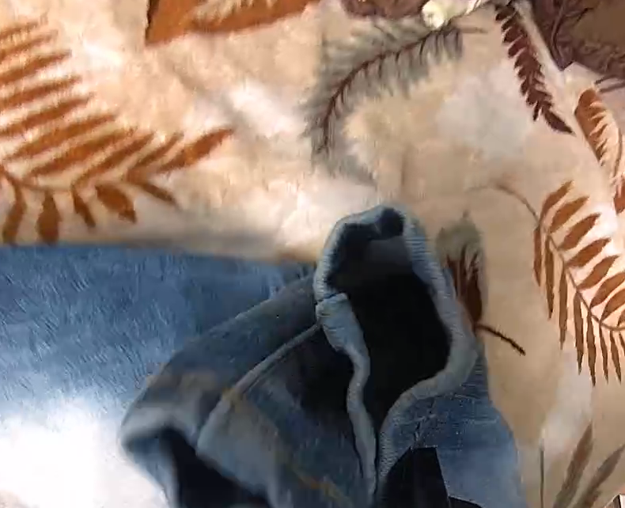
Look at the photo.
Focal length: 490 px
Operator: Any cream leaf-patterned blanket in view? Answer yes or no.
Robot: yes
